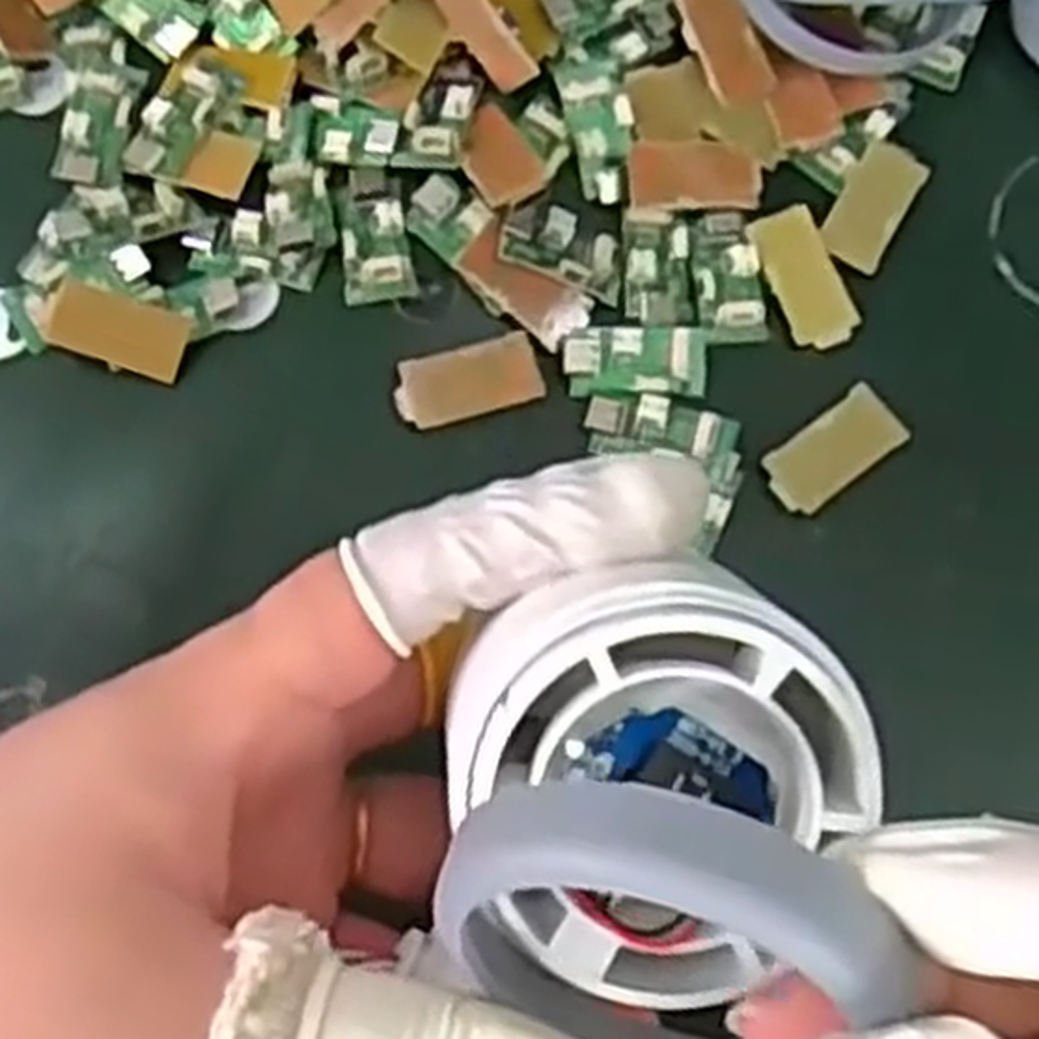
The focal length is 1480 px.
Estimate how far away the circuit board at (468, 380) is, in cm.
32.9
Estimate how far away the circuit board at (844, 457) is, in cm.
32.8
